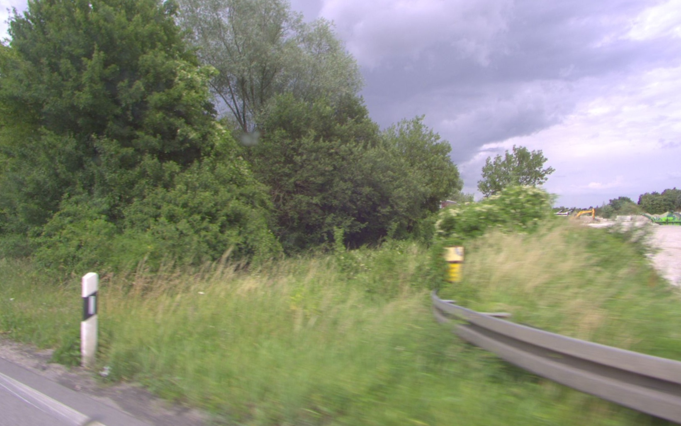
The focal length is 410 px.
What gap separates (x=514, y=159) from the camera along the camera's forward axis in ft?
141

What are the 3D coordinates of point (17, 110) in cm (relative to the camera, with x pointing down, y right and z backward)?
(-316, -1038, -1340)

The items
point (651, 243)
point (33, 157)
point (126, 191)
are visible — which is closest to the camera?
point (651, 243)

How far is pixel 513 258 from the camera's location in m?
5.60

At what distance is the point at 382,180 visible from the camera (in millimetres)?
19062

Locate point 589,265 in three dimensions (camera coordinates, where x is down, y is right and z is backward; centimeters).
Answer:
(70, 345, -555)

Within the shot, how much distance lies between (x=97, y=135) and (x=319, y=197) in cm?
879

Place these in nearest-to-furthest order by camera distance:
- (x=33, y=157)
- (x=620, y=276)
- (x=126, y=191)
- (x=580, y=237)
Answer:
(x=620, y=276) → (x=580, y=237) → (x=126, y=191) → (x=33, y=157)

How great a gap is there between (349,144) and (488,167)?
28.0 meters

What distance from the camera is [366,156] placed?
18365mm

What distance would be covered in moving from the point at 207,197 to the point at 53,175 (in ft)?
15.9

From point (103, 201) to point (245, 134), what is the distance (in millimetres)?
11528

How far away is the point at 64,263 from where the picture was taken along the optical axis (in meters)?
10.7

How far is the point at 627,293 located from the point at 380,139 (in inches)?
725

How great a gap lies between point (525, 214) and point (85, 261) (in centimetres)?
1060

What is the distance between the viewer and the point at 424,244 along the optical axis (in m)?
24.3

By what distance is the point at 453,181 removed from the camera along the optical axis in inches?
1194

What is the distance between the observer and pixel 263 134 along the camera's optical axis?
23923mm

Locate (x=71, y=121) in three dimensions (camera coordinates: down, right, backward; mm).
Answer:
(-2890, -8844, -13678)

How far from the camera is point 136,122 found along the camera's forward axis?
13.3 metres

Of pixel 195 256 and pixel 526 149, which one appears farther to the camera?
pixel 526 149

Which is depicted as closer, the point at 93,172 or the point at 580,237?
the point at 580,237

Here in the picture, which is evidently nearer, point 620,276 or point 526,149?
point 620,276
